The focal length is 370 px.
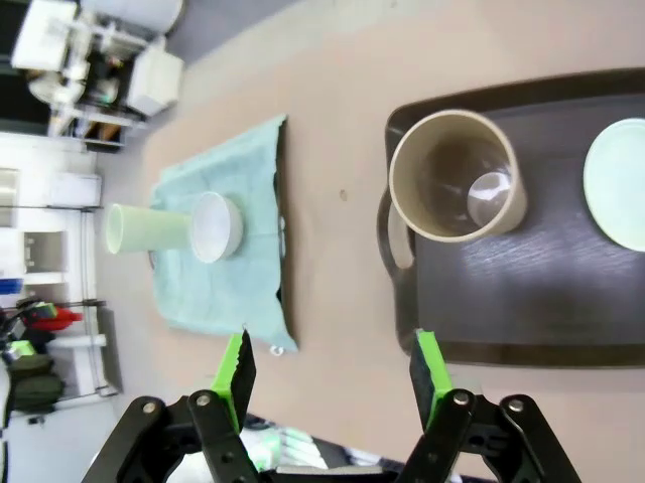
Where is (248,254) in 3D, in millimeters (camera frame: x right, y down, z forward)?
(-126, 8, 574)

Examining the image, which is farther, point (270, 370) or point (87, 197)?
point (87, 197)

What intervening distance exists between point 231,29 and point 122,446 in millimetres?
2384

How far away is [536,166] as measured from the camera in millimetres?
325

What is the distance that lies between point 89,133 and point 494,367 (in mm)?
3442

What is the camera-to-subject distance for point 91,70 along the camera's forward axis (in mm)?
2092

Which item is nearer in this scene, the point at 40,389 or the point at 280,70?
the point at 280,70

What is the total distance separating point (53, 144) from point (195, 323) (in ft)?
12.533

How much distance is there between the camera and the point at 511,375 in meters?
0.344

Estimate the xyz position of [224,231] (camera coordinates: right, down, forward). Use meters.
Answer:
(-0.174, -0.029, 0.600)

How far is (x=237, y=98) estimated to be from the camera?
1.989ft

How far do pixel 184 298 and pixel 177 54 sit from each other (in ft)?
7.785

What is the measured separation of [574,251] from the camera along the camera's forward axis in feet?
0.995

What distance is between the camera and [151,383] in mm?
2749

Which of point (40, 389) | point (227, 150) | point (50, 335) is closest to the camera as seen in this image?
point (227, 150)

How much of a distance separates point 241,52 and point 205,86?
36.4 cm

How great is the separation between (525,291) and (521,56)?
10.09 inches

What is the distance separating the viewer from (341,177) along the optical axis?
473mm

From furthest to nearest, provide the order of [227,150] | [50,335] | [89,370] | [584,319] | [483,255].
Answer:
[89,370] > [50,335] > [227,150] > [483,255] > [584,319]

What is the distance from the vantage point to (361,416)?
461 mm

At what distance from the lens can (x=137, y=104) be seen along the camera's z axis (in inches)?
87.76

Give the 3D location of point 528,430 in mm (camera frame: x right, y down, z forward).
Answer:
(59, 53, 86)
